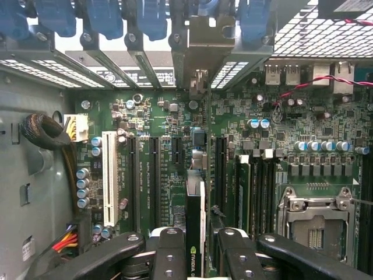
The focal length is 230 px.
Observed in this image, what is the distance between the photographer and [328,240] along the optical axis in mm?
222

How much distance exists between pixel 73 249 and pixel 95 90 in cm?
14.1

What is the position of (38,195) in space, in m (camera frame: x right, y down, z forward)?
(-0.111, 0.039, 0.171)

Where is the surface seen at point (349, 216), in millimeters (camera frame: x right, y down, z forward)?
(160, 72, 221)

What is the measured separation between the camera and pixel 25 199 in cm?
15.8

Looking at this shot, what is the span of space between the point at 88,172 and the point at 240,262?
0.175 meters

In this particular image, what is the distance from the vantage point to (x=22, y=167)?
154 mm

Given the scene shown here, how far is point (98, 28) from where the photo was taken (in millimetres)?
93

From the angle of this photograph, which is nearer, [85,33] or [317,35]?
[85,33]

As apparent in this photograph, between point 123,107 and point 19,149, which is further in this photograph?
point 123,107

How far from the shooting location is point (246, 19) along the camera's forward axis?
92 millimetres

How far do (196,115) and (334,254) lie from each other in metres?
0.192

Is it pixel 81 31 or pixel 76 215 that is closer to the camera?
pixel 81 31

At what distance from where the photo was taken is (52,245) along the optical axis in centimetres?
17.4

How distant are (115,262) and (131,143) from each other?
0.133m

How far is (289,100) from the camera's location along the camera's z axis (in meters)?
0.205

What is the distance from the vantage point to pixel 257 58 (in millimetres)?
111

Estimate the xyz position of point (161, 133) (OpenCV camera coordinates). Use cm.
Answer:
(-2.3, -0.9, 21.5)

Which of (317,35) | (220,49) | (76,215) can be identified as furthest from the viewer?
(76,215)

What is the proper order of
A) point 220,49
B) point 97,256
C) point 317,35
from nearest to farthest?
point 97,256
point 220,49
point 317,35

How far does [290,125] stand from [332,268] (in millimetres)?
158

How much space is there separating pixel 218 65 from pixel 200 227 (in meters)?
0.089

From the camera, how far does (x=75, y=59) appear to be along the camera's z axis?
0.122 m
